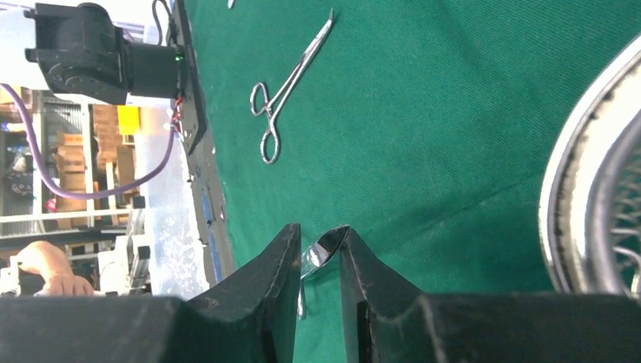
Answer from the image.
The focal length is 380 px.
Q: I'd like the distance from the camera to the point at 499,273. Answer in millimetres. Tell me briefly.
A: The camera is 126 mm from the point at 499,273.
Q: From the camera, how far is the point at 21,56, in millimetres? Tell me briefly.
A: About 362 mm from the camera.
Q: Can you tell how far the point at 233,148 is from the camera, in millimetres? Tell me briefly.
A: It's about 347 mm away.
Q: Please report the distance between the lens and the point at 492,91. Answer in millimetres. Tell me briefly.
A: Estimated at 128 mm.
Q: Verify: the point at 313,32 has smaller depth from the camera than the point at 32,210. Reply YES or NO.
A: YES
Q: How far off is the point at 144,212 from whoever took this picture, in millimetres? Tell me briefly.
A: Roughly 846 mm from the viewpoint.
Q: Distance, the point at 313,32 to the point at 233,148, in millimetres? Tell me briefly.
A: About 155 mm, straight-line.
